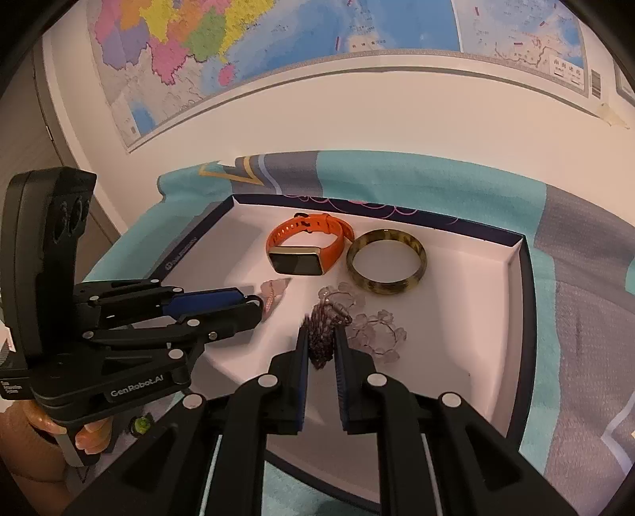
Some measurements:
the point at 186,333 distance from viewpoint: 106 mm
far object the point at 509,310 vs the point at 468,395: the point at 509,310
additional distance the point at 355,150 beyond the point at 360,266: 57 mm
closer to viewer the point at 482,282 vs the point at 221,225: the point at 482,282
